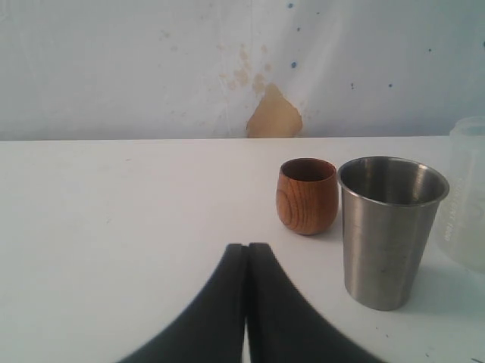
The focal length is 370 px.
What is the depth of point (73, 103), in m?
0.74
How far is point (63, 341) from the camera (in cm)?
32.3
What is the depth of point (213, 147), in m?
0.69
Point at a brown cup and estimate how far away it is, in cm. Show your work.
Location: (307, 192)
Edge pixels: (307, 158), (307, 234)
Size in the image = 234 - 158 = 76 px
Real size ≈ 9.1 cm
Distance = focal length * real size / size in the image = 370 * 9.1 / 76 = 44.3 cm
